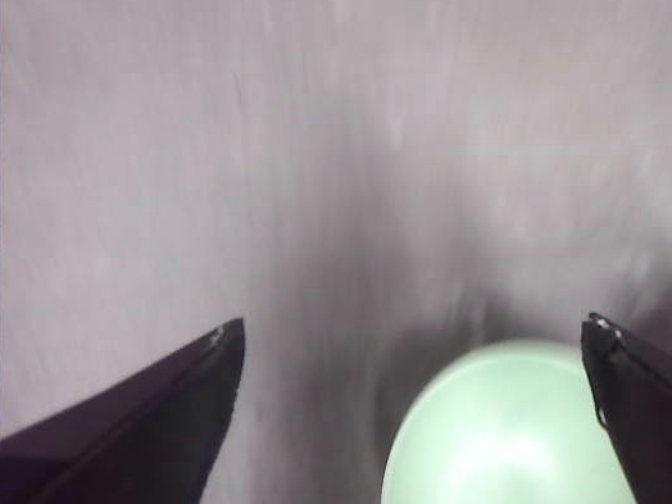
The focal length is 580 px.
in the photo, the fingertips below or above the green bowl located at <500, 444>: above
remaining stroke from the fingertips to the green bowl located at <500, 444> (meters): 0.159
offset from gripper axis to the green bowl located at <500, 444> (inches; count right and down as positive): 2.0, 6.8
